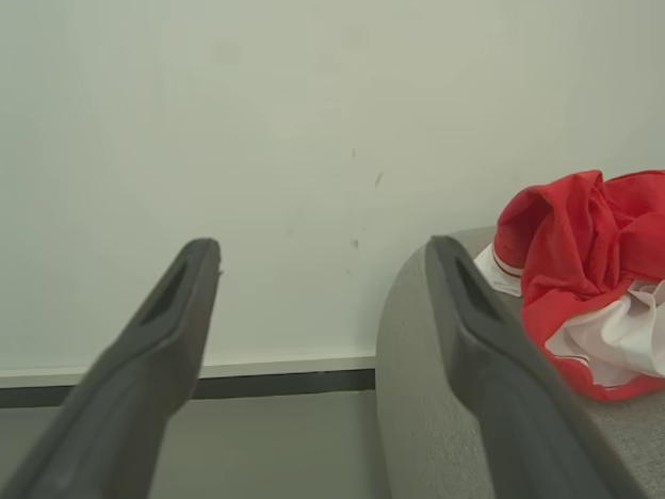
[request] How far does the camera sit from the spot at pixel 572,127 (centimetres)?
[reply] 64.3 centimetres.
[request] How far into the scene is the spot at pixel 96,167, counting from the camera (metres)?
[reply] 0.651 metres.
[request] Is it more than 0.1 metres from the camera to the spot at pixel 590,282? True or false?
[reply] True.
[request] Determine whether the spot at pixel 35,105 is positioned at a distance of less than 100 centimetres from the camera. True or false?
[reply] True.
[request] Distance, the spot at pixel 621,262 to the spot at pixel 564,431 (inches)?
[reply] 11.9 inches.
